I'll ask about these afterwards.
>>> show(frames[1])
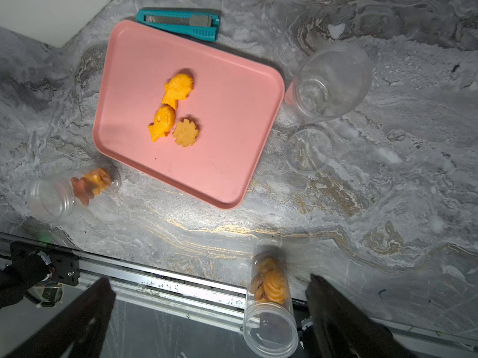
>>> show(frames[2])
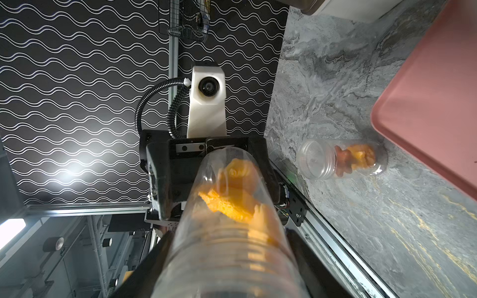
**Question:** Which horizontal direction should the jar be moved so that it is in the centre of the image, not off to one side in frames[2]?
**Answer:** left

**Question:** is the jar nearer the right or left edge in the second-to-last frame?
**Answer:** left

